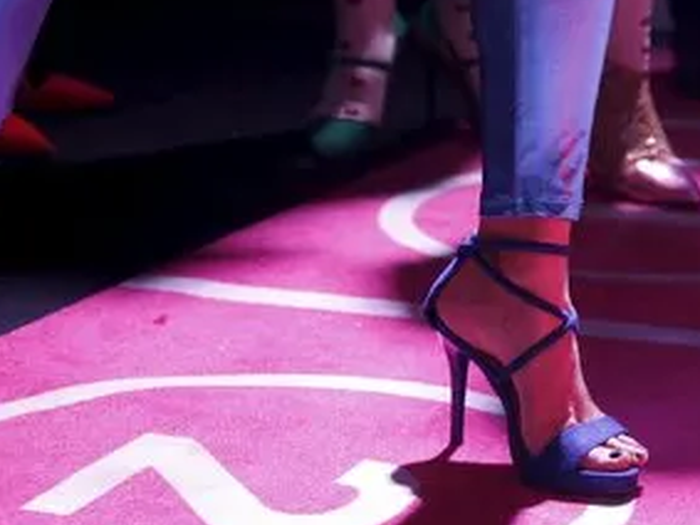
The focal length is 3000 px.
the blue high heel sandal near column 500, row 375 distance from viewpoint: 235cm
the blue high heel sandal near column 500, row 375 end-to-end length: 21cm
